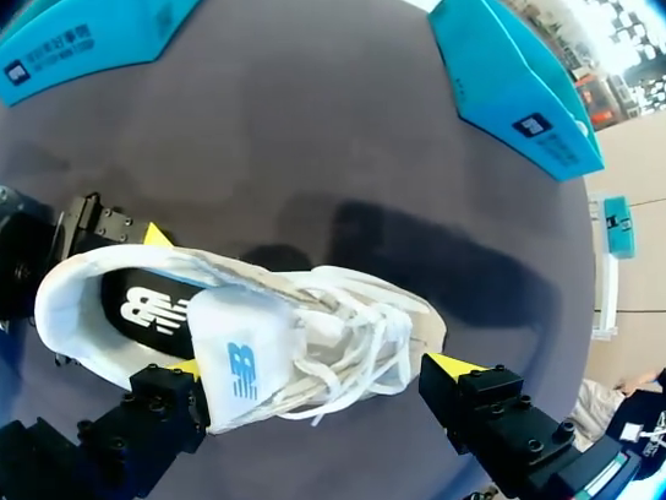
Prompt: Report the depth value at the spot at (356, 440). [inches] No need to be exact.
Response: about 8 inches

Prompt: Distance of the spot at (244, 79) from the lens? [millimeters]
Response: about 219 millimeters

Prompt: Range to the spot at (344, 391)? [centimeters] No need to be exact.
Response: about 13 centimeters

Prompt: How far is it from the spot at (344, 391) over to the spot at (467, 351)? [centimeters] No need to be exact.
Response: about 21 centimeters

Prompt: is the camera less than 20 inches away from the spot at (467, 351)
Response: yes

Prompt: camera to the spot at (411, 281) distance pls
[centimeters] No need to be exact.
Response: about 25 centimeters

